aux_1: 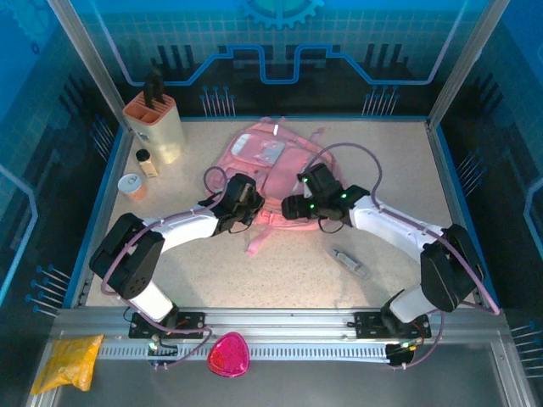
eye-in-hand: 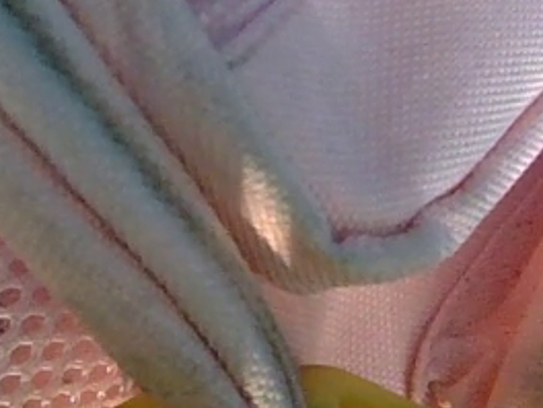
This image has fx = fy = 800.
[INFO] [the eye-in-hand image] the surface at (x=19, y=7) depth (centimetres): 6.1
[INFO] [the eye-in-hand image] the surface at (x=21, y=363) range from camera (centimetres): 8.7
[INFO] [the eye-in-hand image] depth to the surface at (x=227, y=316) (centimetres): 7.2
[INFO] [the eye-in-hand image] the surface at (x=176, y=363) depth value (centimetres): 7.0
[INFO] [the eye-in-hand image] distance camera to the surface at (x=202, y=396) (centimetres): 7.1
